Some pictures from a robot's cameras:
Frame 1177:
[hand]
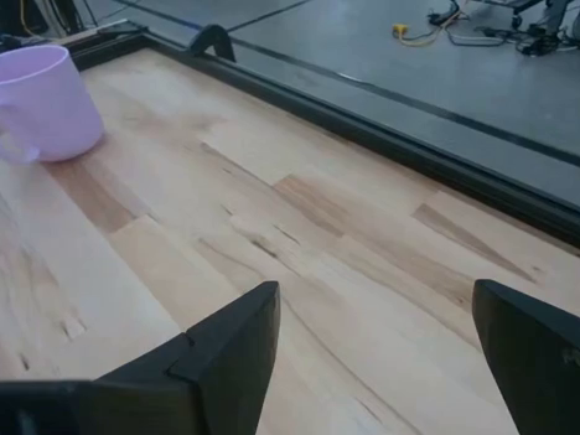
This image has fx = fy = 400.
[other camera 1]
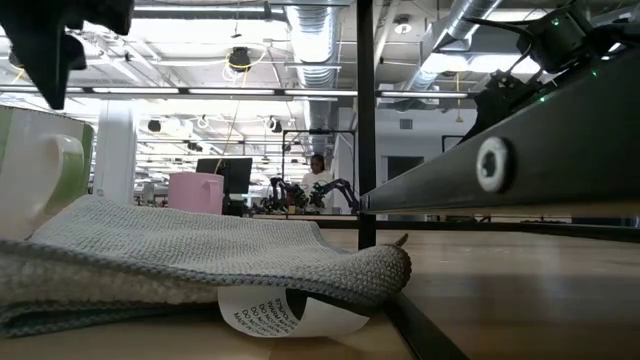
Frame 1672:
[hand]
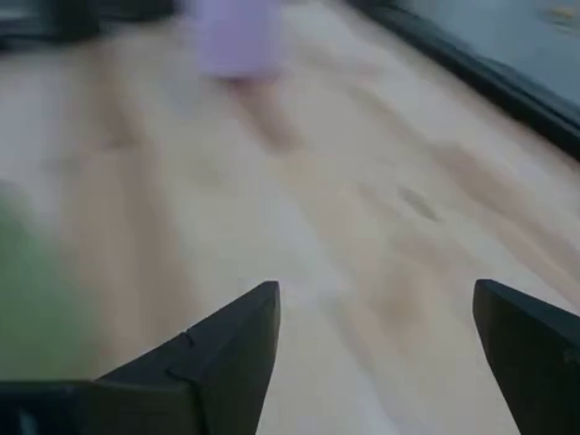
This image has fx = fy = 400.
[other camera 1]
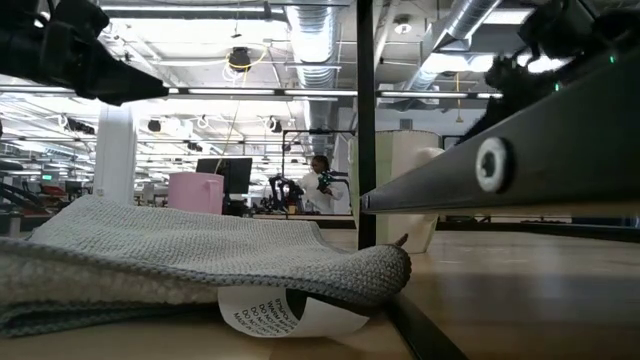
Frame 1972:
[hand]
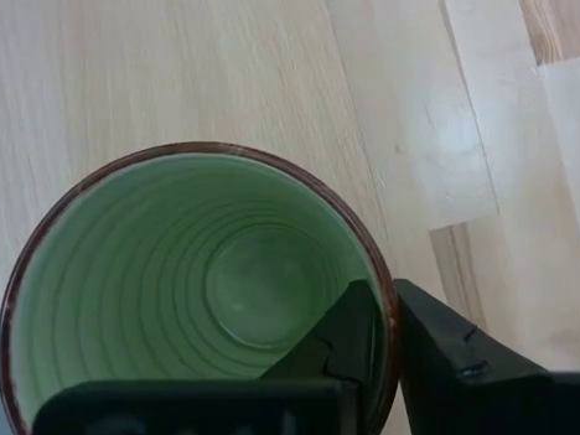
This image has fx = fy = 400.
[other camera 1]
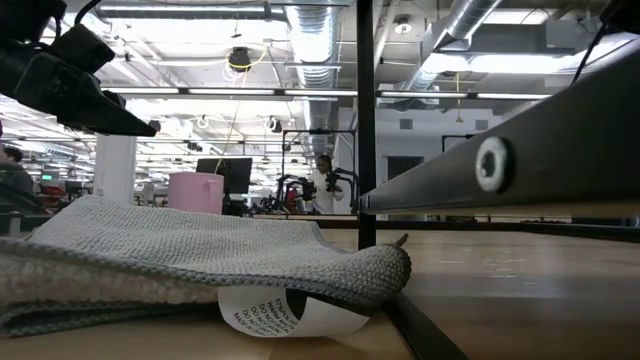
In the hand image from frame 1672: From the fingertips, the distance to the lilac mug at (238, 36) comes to 374 mm.
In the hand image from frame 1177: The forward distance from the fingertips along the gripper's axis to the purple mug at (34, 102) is 277 mm.
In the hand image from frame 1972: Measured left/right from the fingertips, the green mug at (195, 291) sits 65 mm to the left.
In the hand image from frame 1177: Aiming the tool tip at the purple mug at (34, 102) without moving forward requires 285 mm to the left and 33 mm up.
